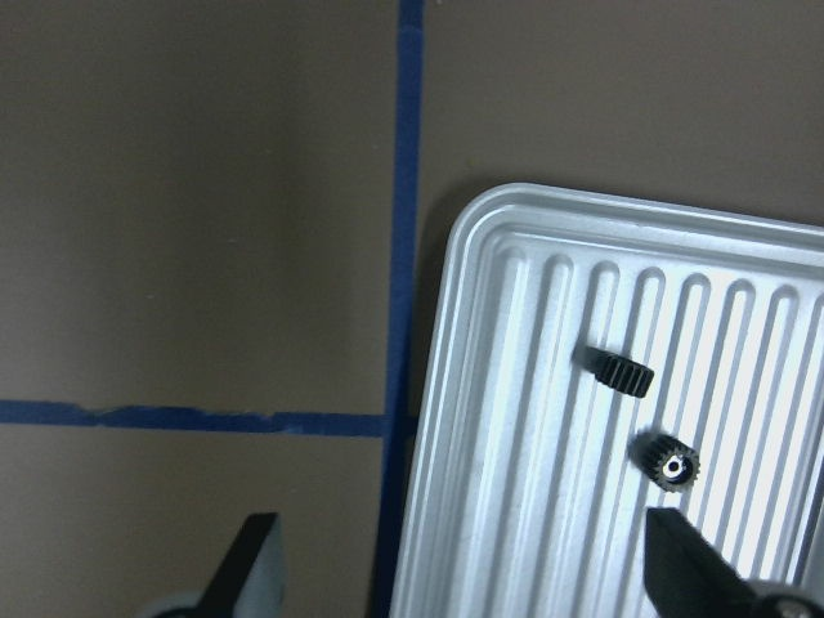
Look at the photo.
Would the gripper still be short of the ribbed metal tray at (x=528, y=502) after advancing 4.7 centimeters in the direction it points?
Yes.

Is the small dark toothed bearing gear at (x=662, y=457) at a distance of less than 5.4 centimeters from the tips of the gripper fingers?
No.

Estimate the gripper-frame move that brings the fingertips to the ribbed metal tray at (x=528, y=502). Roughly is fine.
Right 3 centimeters, down 3 centimeters and forward 8 centimeters.

